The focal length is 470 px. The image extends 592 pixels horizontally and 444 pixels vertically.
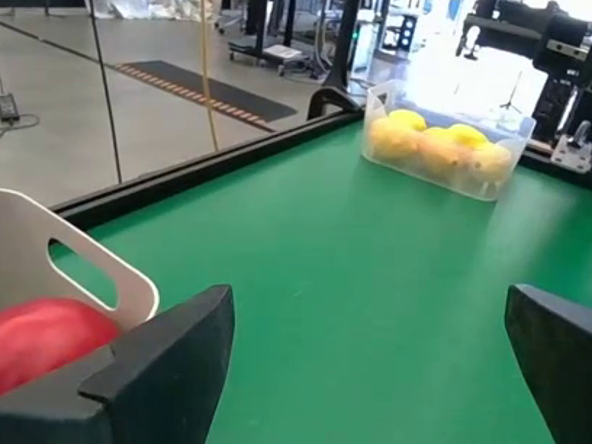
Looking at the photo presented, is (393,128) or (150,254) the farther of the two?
(393,128)

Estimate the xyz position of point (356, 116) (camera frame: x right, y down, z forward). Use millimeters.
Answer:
(93, -160, 716)

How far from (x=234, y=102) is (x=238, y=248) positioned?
3.428 m

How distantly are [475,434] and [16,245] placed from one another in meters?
0.266

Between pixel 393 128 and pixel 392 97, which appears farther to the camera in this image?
pixel 392 97

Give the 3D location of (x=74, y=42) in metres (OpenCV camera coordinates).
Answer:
(-1.927, -1.568, 4.269)

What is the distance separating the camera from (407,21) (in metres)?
4.278

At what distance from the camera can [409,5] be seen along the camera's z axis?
13.877ft

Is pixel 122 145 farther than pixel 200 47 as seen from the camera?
No

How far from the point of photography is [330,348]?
0.296m

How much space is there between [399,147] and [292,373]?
36.0 cm

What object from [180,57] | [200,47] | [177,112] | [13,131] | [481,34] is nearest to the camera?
[481,34]

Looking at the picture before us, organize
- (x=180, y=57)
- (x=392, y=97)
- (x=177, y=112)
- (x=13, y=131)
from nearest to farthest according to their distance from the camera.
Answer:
(x=392, y=97), (x=13, y=131), (x=177, y=112), (x=180, y=57)

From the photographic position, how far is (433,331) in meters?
0.322

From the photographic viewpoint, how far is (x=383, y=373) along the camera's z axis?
283mm

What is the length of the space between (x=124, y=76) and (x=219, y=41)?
5.676 feet

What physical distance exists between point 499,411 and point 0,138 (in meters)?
2.776

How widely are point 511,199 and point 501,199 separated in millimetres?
16

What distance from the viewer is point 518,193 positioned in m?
0.573

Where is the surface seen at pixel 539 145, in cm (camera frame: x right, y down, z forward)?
(38.7, -12.1, 72.3)

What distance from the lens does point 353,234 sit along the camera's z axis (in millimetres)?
423

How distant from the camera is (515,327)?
0.330ft

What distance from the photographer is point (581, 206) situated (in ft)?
1.859
